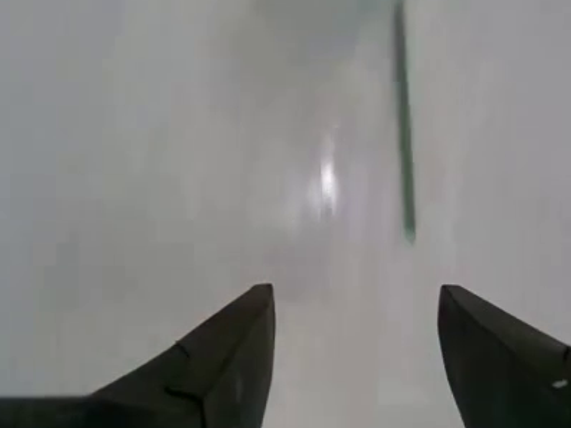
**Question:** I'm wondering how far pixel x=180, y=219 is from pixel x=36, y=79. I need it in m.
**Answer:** 0.082 meters

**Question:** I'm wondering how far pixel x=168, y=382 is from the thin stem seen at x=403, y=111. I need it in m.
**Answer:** 0.196 meters

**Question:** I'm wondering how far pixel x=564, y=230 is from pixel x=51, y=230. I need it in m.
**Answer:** 0.253 meters

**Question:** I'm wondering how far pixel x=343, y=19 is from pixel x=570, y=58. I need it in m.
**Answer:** 0.129 meters

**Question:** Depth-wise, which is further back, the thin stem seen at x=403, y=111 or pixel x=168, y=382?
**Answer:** the thin stem seen at x=403, y=111

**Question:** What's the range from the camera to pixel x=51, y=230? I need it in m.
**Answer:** 0.199 meters

